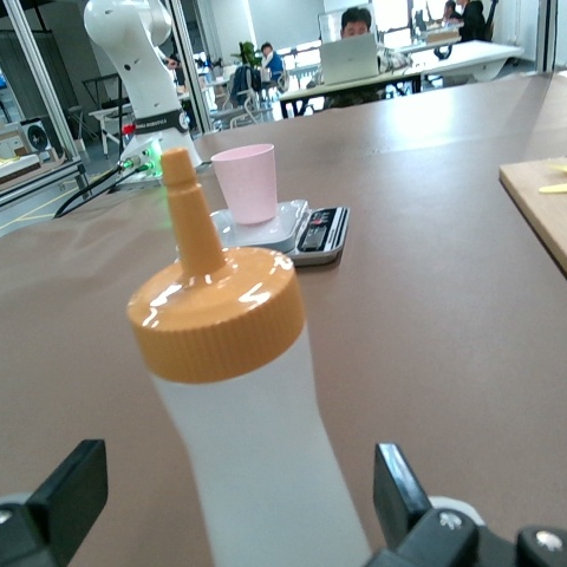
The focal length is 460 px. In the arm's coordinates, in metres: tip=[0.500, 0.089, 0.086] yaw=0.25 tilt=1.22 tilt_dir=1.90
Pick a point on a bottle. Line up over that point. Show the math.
Bottle: pixel (249, 449)
Going straight down, the gripper lands at: (244, 451)
Offset right in the picture: about 0.008 m
Offset up in the picture: about -0.021 m
Picture right, in the arm's axes = (cos(yaw), sin(yaw)) = (cos(0.25), sin(0.25)) = (0.969, 0.247)
Picture up, in the arm's axes = (-sin(yaw), cos(yaw)) = (-0.247, 0.969)
Move = offset right * picture right + offset up * picture up = 0.008 * (0.969, 0.247) + (-0.021) * (-0.247, 0.969) = (0.013, -0.018) m
New position = tip + move = (0.500, 0.089) + (0.013, -0.018) = (0.513, 0.071) m
Length of the move = sqrt(0.013^2 + (-0.018)^2) = 0.022 m
Lined up to begin with (within 0.02 m)? 0.022 >= 0.02, so no
